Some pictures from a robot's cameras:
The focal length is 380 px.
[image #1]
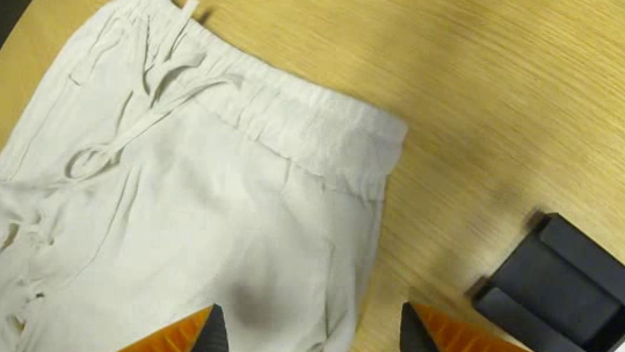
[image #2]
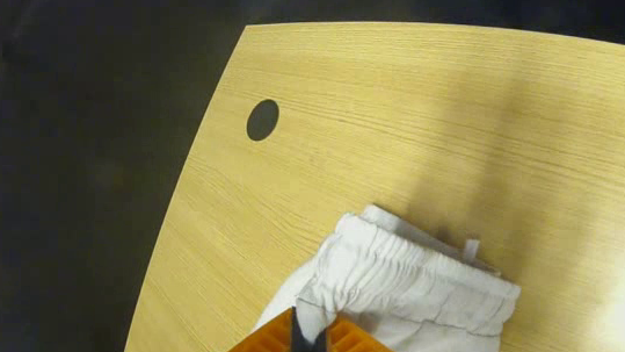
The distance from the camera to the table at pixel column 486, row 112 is 270 mm.
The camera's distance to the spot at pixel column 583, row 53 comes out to 220 mm.
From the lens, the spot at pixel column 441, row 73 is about 310 mm away.
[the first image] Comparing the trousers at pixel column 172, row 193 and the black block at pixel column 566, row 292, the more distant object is the trousers.
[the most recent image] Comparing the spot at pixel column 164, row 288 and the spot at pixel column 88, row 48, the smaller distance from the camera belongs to the spot at pixel column 88, row 48.
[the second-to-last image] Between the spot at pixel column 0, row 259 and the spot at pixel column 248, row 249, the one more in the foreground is the spot at pixel column 248, row 249.
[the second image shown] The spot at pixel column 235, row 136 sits 488 mm from the camera.
